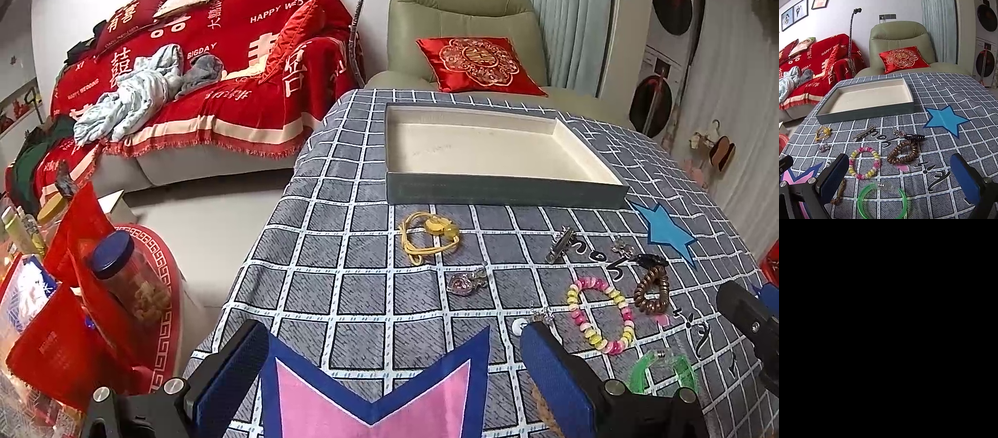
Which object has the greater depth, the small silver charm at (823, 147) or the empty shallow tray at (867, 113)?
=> The empty shallow tray.
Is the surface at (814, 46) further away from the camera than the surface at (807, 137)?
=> Yes.
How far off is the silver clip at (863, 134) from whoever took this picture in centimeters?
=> 26.8 centimetres.
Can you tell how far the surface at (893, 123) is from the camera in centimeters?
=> 29.3 centimetres.
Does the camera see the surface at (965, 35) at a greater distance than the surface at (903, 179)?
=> Yes.
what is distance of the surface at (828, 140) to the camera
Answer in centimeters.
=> 26.9 centimetres.
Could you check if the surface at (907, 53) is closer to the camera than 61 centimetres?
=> No.
